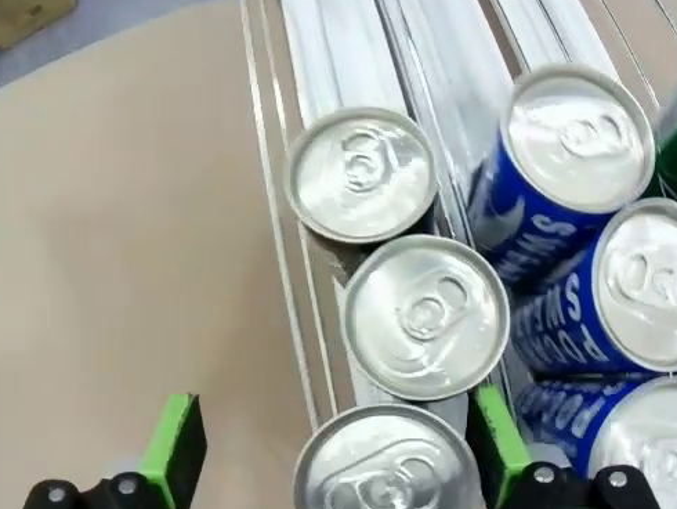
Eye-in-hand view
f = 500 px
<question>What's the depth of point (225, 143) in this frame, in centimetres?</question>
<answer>Its depth is about 31.8 centimetres.</answer>
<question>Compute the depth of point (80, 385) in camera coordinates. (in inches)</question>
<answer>I'd estimate 11.7 inches.</answer>
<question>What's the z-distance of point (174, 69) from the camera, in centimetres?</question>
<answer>Roughly 34.1 centimetres from the viewpoint.</answer>
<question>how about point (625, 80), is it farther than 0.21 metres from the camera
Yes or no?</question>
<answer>Yes.</answer>
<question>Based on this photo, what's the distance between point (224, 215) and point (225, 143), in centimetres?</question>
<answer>Estimated: 5.0 centimetres.</answer>
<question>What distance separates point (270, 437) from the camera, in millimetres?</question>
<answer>Maybe 273 millimetres.</answer>
